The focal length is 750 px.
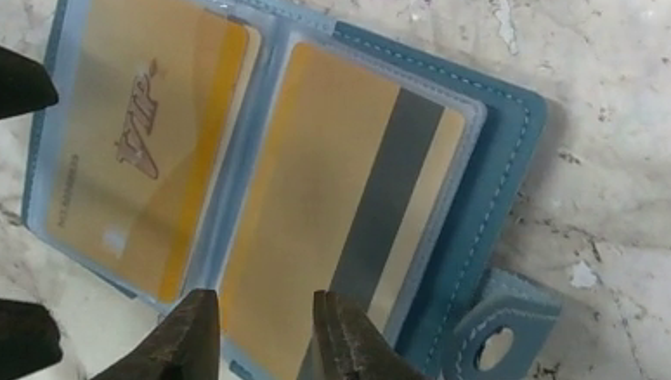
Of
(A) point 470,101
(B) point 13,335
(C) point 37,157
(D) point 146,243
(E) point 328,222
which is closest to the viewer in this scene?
(B) point 13,335

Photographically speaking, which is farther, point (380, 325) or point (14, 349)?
point (380, 325)

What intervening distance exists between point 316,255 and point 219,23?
0.07 metres

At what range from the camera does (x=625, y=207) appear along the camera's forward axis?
16.8 cm

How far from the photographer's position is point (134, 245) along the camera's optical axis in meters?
0.23

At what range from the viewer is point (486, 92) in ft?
0.56

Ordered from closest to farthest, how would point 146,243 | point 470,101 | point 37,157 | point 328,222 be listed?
point 470,101
point 328,222
point 146,243
point 37,157

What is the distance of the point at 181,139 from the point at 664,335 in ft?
0.43

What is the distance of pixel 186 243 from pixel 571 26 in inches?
4.63

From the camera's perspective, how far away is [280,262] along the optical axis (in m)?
0.20

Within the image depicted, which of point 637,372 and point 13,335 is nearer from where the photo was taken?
point 13,335

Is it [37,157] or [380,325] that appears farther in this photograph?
[37,157]

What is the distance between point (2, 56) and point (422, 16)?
0.10 metres

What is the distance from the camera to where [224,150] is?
206 mm

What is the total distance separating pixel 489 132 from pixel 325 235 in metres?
0.05

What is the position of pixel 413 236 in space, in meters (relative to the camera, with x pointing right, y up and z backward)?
(0.018, -0.011, -0.174)

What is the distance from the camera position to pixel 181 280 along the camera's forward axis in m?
0.22

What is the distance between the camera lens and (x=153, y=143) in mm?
216

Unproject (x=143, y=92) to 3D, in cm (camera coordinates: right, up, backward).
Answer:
(-5.6, 2.8, -21.5)

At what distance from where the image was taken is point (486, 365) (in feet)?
0.57

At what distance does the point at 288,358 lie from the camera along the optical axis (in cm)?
19.9

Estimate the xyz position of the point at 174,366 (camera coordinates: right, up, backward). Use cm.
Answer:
(-2.2, -2.4, -9.8)

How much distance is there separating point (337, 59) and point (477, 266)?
0.197 feet
